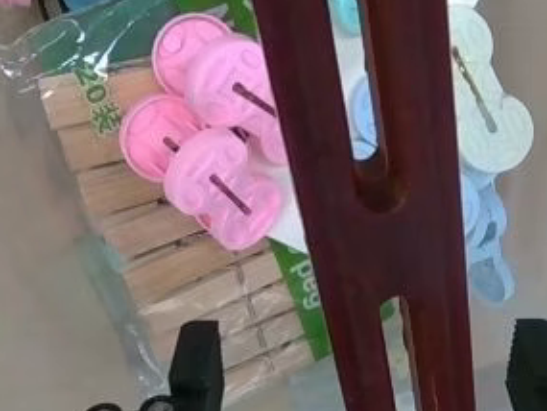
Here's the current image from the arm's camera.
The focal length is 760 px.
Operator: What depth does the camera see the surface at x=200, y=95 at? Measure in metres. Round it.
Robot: 0.20 metres from the camera.
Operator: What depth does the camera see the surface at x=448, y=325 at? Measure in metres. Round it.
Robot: 0.09 metres from the camera.
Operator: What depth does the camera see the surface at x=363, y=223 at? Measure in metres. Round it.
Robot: 0.09 metres from the camera.
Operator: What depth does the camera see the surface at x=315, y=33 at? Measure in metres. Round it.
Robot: 0.08 metres from the camera.
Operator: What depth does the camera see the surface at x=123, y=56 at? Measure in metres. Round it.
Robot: 0.22 metres from the camera.
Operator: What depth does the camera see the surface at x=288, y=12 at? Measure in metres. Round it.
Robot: 0.08 metres from the camera.
